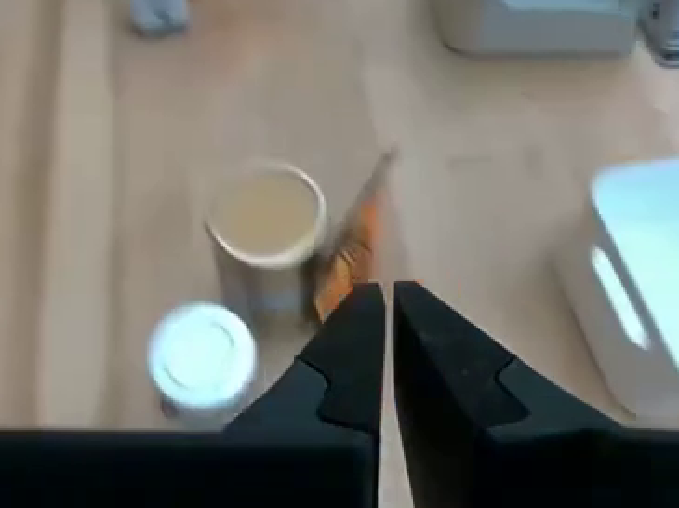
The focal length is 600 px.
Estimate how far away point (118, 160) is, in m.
0.428
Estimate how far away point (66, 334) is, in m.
0.363
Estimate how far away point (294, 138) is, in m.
0.450
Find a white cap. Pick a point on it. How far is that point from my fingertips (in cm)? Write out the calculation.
Where the fingertips would meet: pixel (385, 304), depth ≈ 10.9 cm
White cap: pixel (201, 358), depth ≈ 25.8 cm
Forward = object depth - fingertip depth = 25.8 - 10.9 = 14.9 cm
Right of the fingertips ≈ -6.4 cm
Down from the fingertips ≈ 4.9 cm
Straight-line distance = √(forward² + right² + down²) = √(14.9² + (-6.4)² + 4.9²) = 16.9 cm
